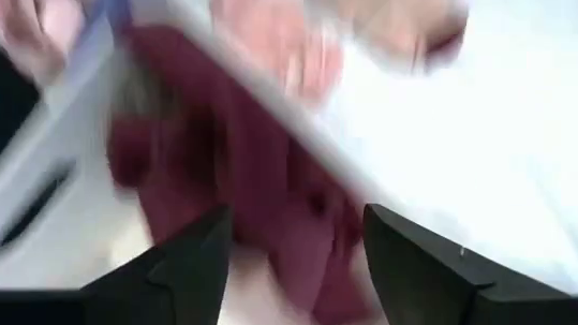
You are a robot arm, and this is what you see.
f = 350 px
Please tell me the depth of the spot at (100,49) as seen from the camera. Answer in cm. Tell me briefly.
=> 16 centimetres, roughly.
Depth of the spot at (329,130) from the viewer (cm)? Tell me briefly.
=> Close to 36 centimetres.
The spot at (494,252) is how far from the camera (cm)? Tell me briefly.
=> I'd estimate 35 centimetres.
